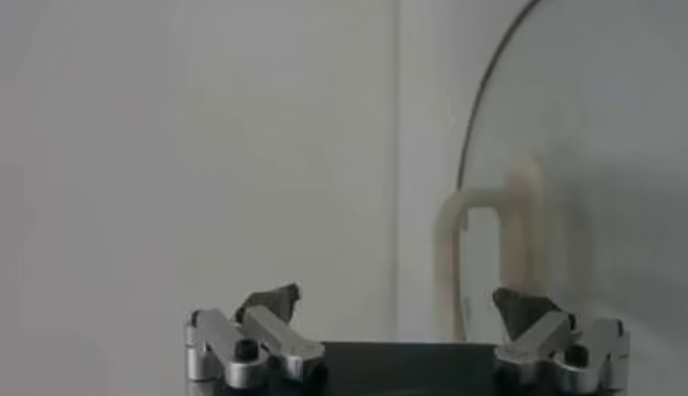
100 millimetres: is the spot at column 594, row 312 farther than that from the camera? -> yep
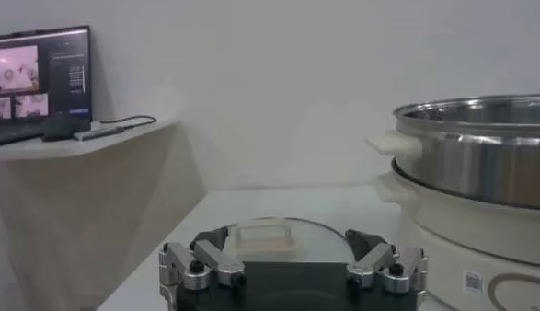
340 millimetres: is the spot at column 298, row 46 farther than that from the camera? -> yep
